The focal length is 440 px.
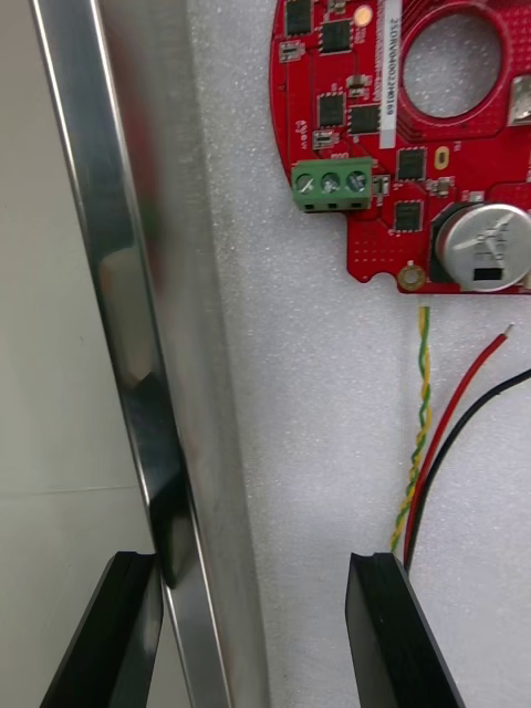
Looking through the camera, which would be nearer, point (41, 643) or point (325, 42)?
point (325, 42)

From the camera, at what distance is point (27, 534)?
0.141m

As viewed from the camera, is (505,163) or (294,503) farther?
(294,503)

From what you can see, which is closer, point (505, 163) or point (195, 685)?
point (505, 163)

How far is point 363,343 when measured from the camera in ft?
0.356

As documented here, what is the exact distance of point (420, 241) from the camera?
9.7 cm

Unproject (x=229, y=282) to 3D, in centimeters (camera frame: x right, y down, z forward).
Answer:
(-0.7, -1.7, 10.8)

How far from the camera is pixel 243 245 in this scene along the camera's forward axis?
0.103m

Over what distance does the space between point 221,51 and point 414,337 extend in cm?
7.7

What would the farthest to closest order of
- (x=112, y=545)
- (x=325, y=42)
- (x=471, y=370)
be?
1. (x=112, y=545)
2. (x=471, y=370)
3. (x=325, y=42)

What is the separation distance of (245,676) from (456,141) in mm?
152

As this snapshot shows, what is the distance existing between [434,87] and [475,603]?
0.463 feet

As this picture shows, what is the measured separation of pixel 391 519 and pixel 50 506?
0.343ft

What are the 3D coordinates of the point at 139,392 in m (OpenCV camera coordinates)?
(-0.024, 0.008, 0.091)

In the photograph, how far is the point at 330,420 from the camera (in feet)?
0.380

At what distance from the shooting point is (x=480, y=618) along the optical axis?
0.436 ft

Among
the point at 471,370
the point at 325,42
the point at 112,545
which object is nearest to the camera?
the point at 325,42

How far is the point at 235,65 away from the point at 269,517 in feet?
0.376

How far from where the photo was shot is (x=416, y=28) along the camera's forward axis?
0.085 metres

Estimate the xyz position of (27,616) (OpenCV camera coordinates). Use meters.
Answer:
(-0.081, 0.094, 0.153)

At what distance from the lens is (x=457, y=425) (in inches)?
4.50

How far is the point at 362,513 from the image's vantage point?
124 millimetres
